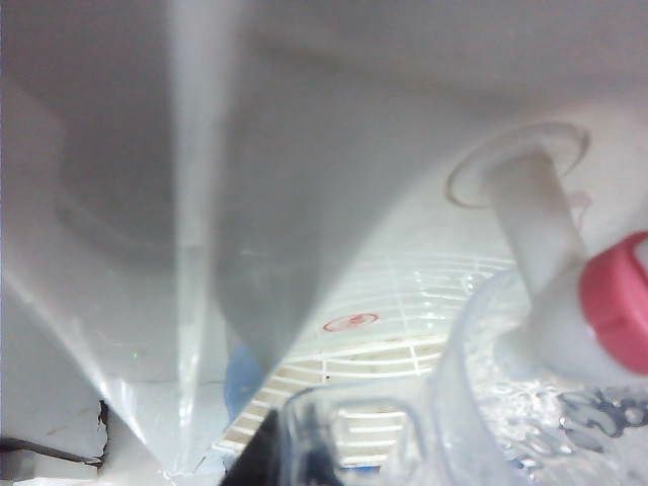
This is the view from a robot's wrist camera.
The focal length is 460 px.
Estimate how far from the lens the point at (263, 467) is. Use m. 0.079 m from the camera.
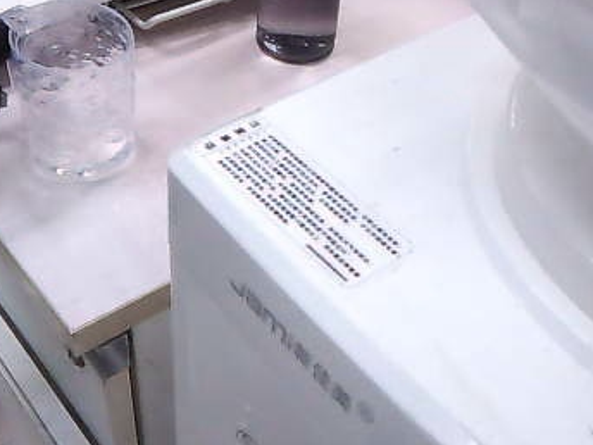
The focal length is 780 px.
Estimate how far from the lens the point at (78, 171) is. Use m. 0.545 m from the camera.
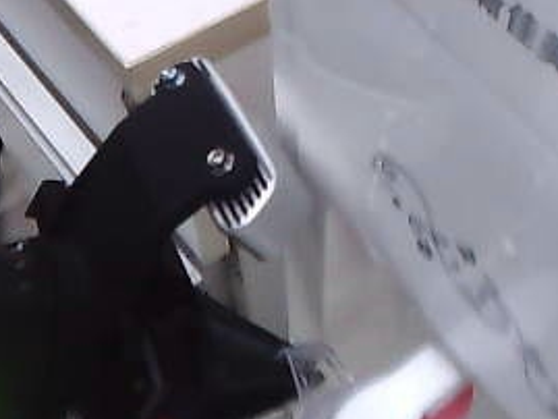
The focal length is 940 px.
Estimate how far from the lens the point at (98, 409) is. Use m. 0.293 m from the camera.
